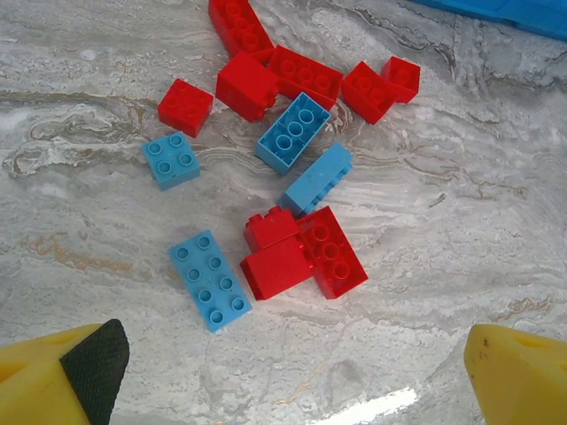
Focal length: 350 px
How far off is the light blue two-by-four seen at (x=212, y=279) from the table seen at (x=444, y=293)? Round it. approx 20 centimeters
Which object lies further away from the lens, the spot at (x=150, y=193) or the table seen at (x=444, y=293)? The farther one is the table seen at (x=444, y=293).
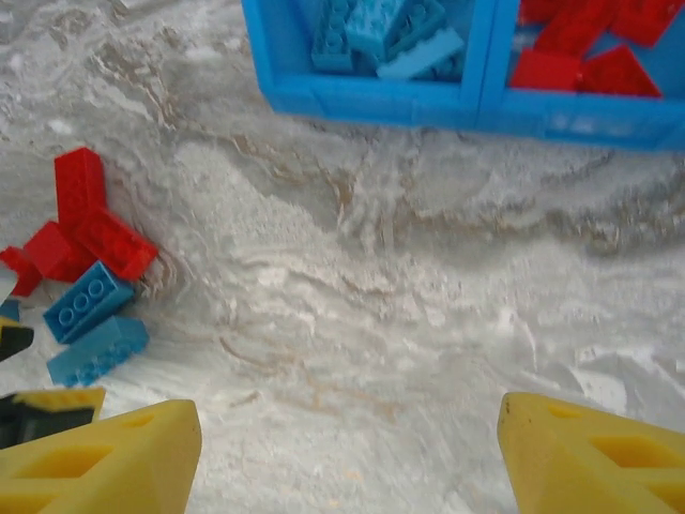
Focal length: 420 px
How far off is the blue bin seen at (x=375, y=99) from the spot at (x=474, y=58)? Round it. approx 7 centimeters
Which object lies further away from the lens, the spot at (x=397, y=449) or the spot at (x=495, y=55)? The farther one is the spot at (x=397, y=449).
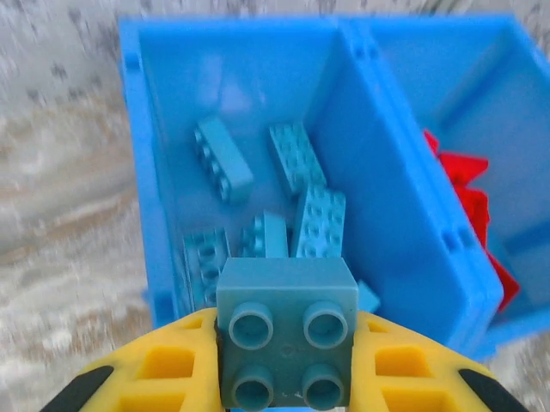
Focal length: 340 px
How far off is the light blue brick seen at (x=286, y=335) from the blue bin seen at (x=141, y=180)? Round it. approx 11 centimeters
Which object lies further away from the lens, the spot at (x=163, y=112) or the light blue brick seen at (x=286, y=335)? The farther one is the spot at (x=163, y=112).
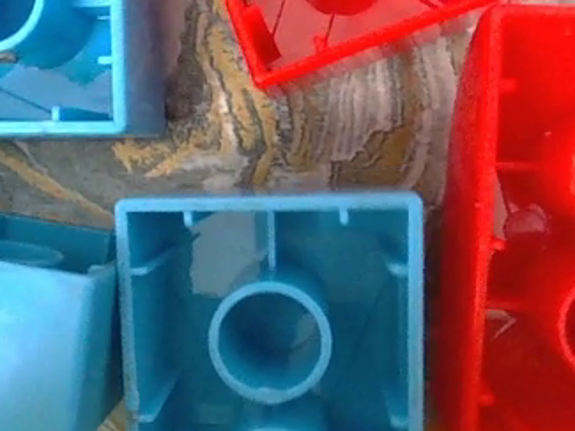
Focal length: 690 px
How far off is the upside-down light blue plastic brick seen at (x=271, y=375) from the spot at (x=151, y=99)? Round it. approx 4 centimeters
